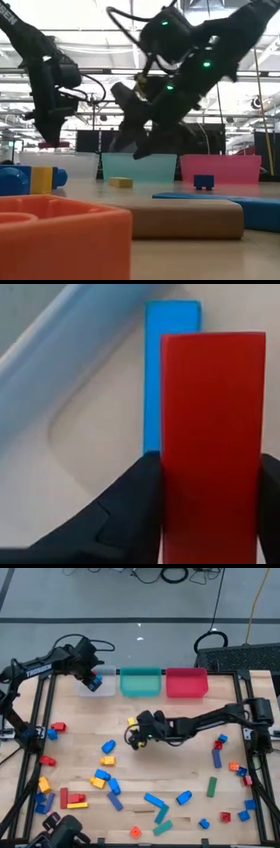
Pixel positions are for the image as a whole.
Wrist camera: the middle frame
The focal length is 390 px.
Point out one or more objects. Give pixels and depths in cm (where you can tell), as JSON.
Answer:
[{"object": "long red bar", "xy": [213, 465], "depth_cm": 9.4}, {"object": "blue bar", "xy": [153, 381]}]

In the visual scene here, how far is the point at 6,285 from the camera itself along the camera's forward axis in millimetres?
1064

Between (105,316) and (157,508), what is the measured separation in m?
0.101

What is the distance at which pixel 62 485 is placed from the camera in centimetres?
20.1

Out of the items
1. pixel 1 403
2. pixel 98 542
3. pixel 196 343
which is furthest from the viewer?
pixel 1 403

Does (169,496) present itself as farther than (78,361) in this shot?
No

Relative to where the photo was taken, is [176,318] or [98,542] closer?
[98,542]

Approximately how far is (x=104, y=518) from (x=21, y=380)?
0.091 metres

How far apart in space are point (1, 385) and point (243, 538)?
9.4 centimetres

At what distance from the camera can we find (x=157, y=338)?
0.550 ft

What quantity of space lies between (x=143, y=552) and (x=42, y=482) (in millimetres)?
140

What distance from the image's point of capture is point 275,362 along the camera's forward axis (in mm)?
174

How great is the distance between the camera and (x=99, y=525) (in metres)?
0.068

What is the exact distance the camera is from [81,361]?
18.0 cm

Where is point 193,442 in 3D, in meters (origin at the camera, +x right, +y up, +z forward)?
(0.013, -0.004, 0.094)

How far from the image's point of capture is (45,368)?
0.506 ft

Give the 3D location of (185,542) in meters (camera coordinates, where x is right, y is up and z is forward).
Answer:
(0.012, -0.030, 0.099)

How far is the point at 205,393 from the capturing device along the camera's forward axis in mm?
91
